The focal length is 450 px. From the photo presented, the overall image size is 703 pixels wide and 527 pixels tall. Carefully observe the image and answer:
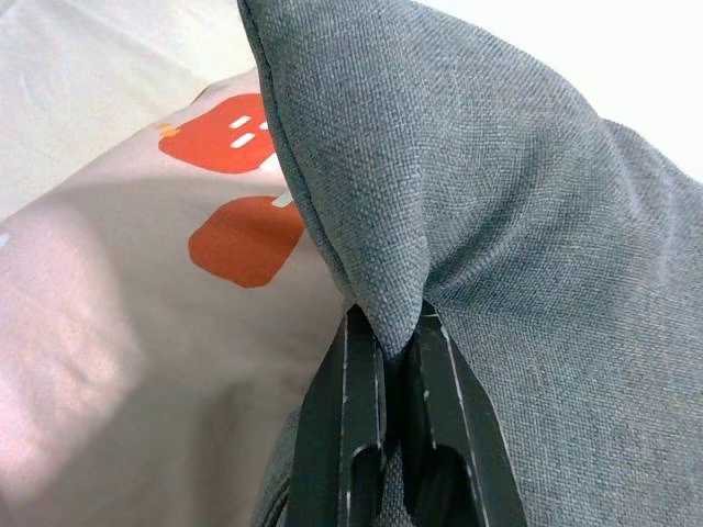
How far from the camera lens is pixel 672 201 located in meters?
0.138

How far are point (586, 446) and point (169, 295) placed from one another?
0.142m

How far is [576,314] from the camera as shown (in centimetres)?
10.9

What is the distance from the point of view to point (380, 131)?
0.082 meters

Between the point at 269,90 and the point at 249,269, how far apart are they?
0.117 meters

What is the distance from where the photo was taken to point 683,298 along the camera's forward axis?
0.405 feet

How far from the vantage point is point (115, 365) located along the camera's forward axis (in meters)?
0.151

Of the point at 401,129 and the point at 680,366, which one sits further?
the point at 680,366

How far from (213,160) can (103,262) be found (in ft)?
0.253

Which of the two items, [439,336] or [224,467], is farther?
[224,467]

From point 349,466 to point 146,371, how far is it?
0.115 m

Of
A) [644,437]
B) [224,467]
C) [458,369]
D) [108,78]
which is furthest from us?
[108,78]

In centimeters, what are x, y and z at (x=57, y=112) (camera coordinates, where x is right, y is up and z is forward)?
(-25.6, 12.8, 37.8)

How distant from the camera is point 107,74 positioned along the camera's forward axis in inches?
17.10

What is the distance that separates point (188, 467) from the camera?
5.17 inches

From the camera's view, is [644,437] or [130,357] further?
[130,357]

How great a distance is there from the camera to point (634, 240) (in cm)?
12.0

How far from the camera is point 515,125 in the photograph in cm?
10.2

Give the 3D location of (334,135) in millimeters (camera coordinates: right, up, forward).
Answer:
(-4, 24, 83)

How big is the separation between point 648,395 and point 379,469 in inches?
3.07

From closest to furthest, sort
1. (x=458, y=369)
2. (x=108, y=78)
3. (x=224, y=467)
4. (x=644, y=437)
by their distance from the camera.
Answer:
1. (x=458, y=369)
2. (x=644, y=437)
3. (x=224, y=467)
4. (x=108, y=78)

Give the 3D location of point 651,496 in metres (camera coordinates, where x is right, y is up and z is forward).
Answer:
(0.065, -0.052, 0.098)

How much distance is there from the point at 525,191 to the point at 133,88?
451 millimetres
